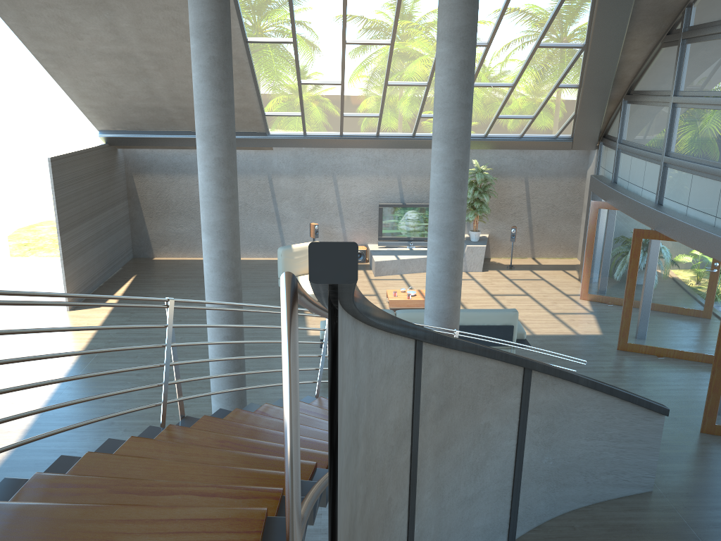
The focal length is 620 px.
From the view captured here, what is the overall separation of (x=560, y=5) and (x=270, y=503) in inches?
341

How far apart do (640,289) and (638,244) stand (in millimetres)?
714

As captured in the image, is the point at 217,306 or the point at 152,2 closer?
the point at 217,306

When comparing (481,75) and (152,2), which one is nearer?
(152,2)

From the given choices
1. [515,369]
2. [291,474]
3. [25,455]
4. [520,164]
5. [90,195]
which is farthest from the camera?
[520,164]

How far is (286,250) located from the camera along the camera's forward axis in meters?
11.9

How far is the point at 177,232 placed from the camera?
14.8 metres

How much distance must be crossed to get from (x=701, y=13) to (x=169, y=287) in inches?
407

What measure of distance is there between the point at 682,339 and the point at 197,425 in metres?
8.33

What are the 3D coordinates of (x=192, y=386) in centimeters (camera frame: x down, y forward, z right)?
(159, 856, -230)

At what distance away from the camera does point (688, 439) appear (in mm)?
7406

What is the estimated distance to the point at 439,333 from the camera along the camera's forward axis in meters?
3.86

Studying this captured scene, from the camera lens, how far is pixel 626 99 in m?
11.5

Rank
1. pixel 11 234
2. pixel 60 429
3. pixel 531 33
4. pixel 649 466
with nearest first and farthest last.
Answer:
1. pixel 60 429
2. pixel 649 466
3. pixel 531 33
4. pixel 11 234

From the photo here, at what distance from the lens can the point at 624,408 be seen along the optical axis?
237 inches

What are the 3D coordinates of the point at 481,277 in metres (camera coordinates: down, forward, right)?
(0.16, 13.70, 2.65)

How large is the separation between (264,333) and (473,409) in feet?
20.5

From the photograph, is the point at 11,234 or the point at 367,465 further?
the point at 11,234

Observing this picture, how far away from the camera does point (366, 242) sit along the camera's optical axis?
15054 millimetres

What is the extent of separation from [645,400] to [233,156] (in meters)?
4.64

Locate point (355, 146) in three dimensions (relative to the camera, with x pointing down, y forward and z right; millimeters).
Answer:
(-2682, 13477, -99)

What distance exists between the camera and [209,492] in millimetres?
2291

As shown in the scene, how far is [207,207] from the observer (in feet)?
20.2
